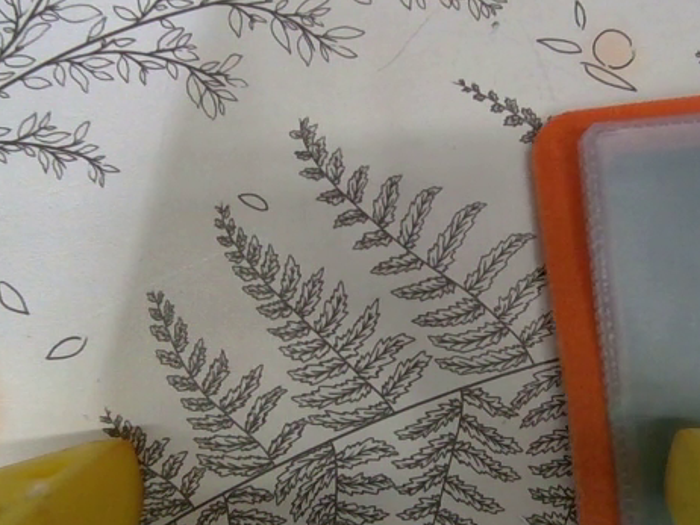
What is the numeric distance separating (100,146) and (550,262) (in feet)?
0.257

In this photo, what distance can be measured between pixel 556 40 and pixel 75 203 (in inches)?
3.44

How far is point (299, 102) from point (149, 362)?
0.050m

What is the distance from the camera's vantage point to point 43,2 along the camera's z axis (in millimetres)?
103

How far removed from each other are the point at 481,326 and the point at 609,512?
3.7 cm

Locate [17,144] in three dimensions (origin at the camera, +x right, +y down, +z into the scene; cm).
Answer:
(-5.6, -2.0, 10.2)

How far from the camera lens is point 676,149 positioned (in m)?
0.094

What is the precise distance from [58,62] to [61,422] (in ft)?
0.198

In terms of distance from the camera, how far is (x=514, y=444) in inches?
3.86

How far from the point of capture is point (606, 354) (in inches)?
3.72

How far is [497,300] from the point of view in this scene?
0.324 ft

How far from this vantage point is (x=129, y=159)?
0.102 m

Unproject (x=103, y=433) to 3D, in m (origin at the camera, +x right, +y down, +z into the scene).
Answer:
(-0.040, 0.028, 0.100)

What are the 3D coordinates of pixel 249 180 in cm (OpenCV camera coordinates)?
(-1.7, -1.4, 10.1)

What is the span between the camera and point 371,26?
10.1 centimetres

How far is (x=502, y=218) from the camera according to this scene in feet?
0.326

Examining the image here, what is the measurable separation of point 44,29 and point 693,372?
4.86 inches

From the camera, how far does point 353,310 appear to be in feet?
0.327
